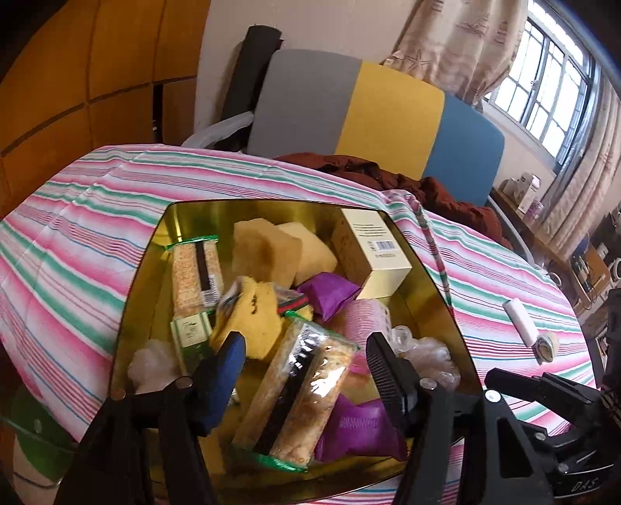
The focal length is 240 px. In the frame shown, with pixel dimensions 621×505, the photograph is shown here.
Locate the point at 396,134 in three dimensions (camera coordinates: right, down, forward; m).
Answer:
(0.362, -0.542, 0.782)

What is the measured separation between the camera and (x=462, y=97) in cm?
70.8

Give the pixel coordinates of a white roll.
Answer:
(520, 321)

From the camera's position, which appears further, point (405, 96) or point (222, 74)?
point (222, 74)

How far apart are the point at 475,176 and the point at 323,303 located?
1.058 m

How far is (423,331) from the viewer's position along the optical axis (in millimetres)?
224

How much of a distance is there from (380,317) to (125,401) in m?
0.193

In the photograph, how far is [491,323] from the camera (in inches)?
10.95

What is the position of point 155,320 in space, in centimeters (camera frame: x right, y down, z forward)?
(-13.9, 4.5, 18.7)

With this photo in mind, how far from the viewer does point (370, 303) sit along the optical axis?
0.671 ft

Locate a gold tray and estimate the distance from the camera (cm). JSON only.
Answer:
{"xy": [272, 210], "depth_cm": 27.3}

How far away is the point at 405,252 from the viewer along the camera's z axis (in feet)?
0.833

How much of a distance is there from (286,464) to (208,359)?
9.2 centimetres

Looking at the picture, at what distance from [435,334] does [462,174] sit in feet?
3.129

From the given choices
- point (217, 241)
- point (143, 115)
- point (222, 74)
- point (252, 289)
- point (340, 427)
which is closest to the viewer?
point (340, 427)

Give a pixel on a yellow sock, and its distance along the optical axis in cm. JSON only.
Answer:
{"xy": [252, 311], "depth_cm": 15.6}

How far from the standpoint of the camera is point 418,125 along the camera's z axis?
74.5 centimetres

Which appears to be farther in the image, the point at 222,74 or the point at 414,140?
the point at 222,74

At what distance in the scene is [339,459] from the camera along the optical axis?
14.0cm

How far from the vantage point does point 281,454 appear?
0.115m

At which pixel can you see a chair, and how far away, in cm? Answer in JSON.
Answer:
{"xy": [369, 109], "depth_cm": 75.0}

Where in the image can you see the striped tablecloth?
(78,241)

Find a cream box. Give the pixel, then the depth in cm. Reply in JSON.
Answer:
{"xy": [373, 253], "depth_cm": 22.9}
